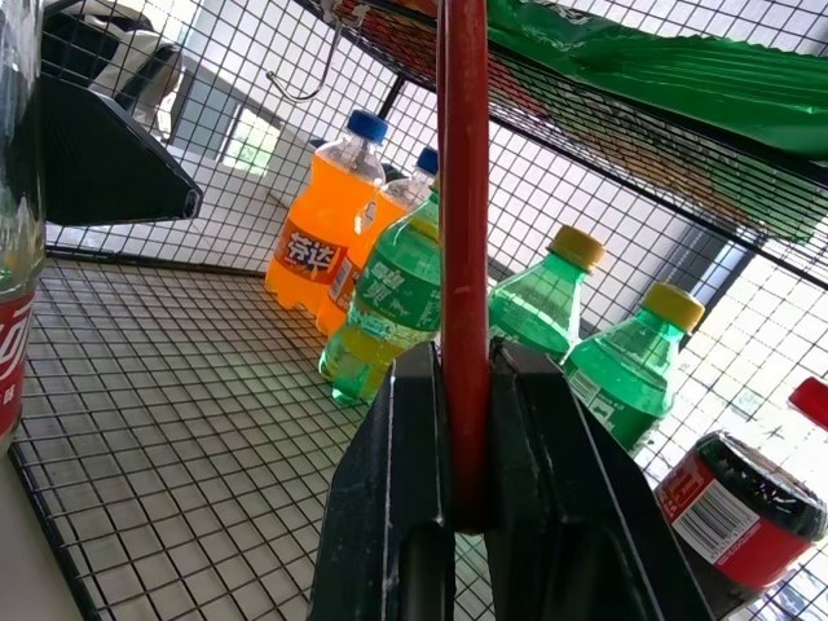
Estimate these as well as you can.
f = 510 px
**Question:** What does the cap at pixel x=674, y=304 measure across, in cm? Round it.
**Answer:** approx. 2 cm

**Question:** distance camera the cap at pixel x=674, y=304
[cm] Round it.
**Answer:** approx. 26 cm

